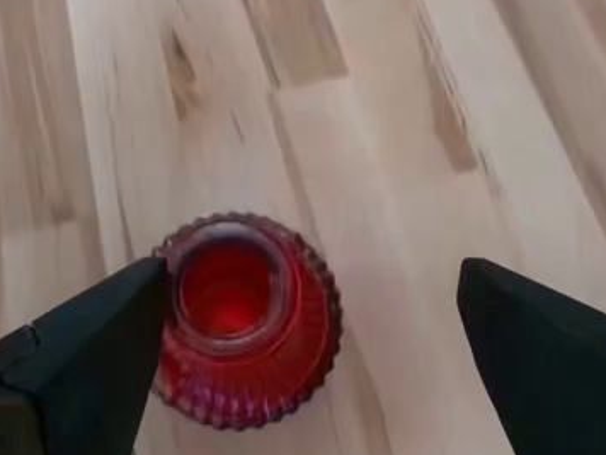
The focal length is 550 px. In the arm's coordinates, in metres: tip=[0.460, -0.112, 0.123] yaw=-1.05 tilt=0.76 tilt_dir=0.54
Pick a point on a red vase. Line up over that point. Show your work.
Red vase: pixel (254, 324)
Where the gripper would land: (312, 318)
Error right in the picture ≈ -0.015 m
Error up in the picture ≈ -0.002 m
Picture right, in the arm's axes = (cos(yaw), sin(yaw)) = (cos(-1.05), sin(-1.05)) = (0.498, -0.867)
Picture up, in the arm's axes = (-sin(yaw), cos(yaw)) = (0.867, 0.498)
Move = error right · picture right + error up · picture up = -0.015 · (0.498, -0.867) + (-0.002) · (0.867, 0.498) = (-0.009, 0.012) m
New position = tip + move = (0.460, -0.112) + (-0.009, 0.012) = (0.451, -0.100) m
Length of the move = √((-0.009)² + 0.012²) = 0.015 m
Lined up before moving (within 0.02 m)? 0.015 < 0.02, so yes
